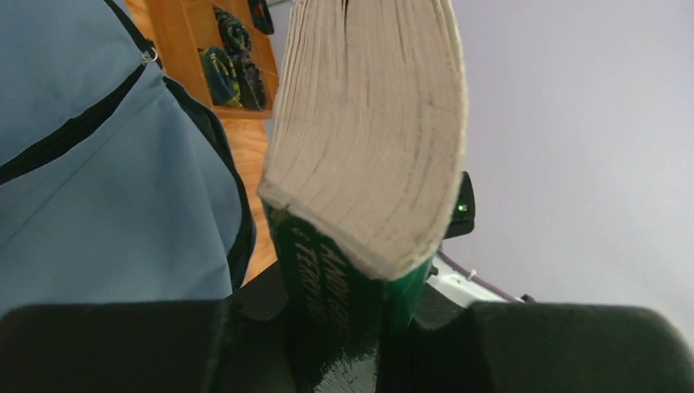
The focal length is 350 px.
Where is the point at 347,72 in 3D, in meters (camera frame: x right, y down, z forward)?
(-0.001, -0.022, 0.062)

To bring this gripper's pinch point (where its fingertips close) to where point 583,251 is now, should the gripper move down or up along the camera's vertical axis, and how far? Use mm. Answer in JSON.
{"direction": "down", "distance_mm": 93}

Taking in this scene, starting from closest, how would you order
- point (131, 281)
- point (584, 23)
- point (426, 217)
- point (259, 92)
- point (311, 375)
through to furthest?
point (426, 217) < point (311, 375) < point (131, 281) < point (259, 92) < point (584, 23)

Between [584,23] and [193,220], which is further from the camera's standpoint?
[584,23]

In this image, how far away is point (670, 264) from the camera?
72.9cm

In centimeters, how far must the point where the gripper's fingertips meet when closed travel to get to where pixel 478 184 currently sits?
69.6

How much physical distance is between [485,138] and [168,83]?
2.070ft

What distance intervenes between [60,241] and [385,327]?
27.0 centimetres

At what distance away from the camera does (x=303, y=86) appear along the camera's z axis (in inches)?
2.47

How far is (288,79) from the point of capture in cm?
6.3

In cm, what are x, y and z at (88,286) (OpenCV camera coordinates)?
(-18.8, 6.2, 24.8)

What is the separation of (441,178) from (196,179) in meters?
0.341

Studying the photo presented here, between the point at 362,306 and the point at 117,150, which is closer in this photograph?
the point at 362,306

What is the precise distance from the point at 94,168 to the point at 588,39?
87.0cm

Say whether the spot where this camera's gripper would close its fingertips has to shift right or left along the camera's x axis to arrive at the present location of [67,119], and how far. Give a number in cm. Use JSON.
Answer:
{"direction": "left", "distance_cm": 18.9}

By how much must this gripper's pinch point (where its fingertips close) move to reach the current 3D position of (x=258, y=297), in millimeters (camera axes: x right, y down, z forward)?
(-21, 3, -70)

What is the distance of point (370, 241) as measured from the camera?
5.6 cm

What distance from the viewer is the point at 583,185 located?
744mm

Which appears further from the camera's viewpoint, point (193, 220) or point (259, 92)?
point (259, 92)

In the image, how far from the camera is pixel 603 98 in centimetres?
72.1

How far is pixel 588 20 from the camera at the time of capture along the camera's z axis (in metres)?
0.713

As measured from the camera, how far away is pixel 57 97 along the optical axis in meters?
0.225

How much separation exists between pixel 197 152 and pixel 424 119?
0.357 metres

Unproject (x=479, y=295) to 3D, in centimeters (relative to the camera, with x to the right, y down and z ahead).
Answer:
(15.5, 11.7, 43.3)

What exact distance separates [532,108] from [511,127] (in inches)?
2.20

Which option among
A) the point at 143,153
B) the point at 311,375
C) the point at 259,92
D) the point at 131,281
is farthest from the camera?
the point at 259,92

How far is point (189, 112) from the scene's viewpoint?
39.9cm
